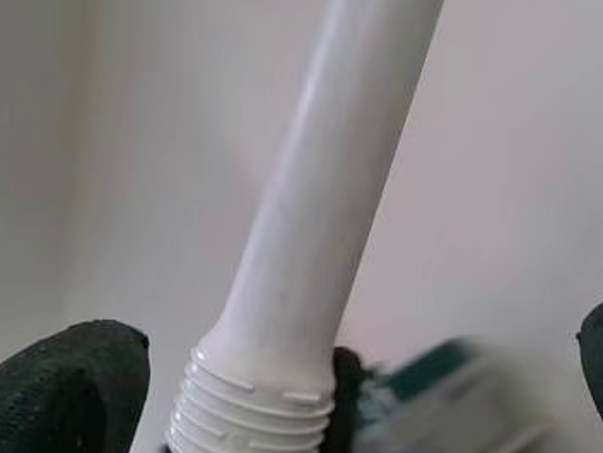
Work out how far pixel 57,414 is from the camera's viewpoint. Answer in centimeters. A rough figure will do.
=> Roughly 7 centimeters
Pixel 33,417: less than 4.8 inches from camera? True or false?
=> True
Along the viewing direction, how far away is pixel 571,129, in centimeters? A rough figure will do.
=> Roughly 82 centimeters
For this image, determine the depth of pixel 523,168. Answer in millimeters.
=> Roughly 818 millimeters
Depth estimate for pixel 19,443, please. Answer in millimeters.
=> Roughly 66 millimeters
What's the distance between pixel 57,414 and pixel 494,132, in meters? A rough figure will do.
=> Roughly 0.81 meters
